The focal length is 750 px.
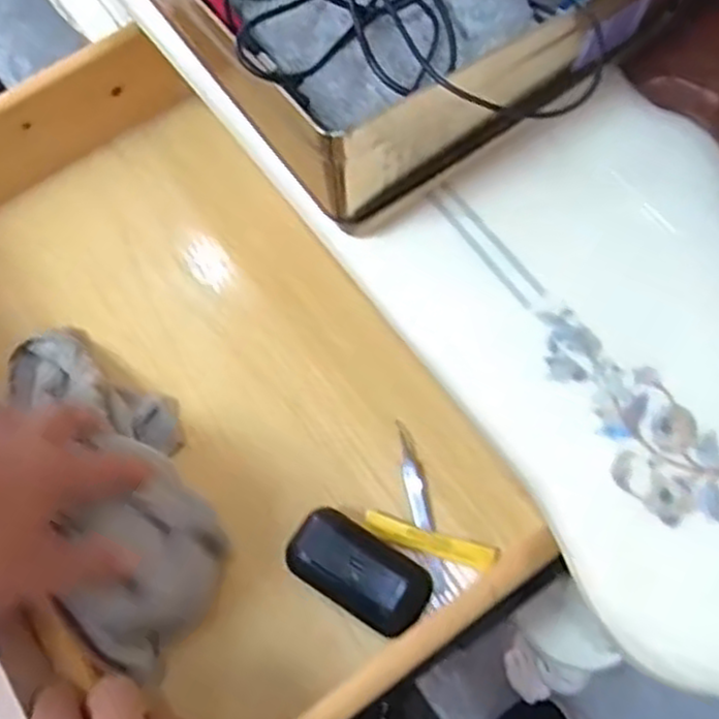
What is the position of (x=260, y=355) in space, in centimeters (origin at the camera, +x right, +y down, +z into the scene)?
(-7.0, -0.3, 53.2)

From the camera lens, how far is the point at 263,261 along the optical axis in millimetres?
556

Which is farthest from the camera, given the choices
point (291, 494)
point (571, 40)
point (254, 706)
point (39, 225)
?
point (39, 225)

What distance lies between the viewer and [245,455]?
0.513 meters

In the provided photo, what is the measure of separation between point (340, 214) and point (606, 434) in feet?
0.518

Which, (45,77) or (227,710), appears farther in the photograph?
(45,77)

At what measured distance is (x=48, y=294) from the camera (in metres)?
0.559

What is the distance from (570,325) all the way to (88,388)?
0.997 ft

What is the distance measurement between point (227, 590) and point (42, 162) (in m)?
0.357

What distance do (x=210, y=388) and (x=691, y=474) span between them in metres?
0.318

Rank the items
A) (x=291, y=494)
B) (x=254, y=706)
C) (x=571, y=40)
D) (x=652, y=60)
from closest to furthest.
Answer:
1. (x=571, y=40)
2. (x=652, y=60)
3. (x=254, y=706)
4. (x=291, y=494)

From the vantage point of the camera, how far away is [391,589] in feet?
1.471

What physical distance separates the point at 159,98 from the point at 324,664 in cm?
44.2

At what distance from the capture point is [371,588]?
446 millimetres

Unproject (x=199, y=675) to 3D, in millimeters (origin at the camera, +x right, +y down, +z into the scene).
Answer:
(-98, 195, 466)

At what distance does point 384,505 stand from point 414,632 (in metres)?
0.111

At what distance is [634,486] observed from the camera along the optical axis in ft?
1.069

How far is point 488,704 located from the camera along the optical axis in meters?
0.733

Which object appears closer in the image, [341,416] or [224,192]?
[341,416]

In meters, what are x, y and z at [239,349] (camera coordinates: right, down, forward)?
(-0.085, -0.007, 0.535)

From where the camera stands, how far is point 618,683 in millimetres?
732

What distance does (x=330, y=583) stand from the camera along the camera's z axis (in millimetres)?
452

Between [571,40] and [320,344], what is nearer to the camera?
[571,40]
